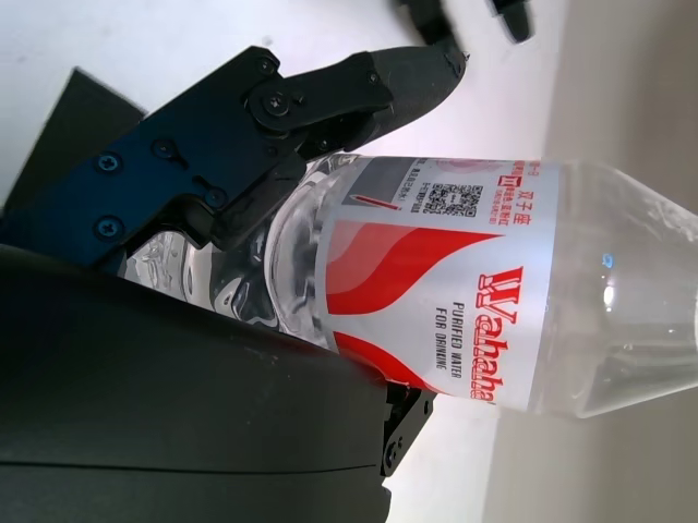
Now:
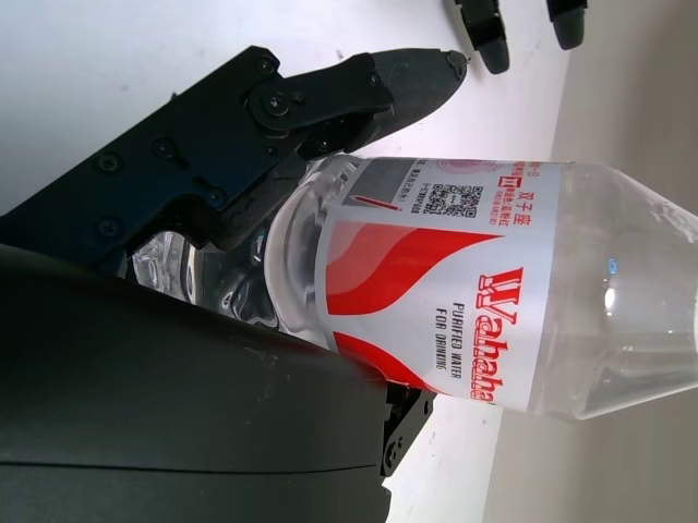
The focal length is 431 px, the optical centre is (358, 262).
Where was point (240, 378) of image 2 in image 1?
on the gripper
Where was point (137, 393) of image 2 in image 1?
on the gripper
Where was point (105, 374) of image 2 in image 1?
on the gripper
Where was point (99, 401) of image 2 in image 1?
on the gripper
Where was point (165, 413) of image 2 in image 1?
on the gripper
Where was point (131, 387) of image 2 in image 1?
on the gripper
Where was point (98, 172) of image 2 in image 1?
on the gripper
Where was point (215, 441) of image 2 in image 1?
on the gripper
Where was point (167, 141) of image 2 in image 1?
on the gripper
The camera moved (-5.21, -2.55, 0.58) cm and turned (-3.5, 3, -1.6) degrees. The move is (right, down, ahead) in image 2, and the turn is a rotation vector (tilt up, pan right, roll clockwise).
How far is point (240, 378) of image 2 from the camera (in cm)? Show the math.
Match in image 1: it moves with the camera, so can't triangulate
Depth ≈ 6.6 cm
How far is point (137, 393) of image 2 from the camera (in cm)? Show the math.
Match in image 1: it moves with the camera, so can't triangulate
Depth ≈ 5.5 cm
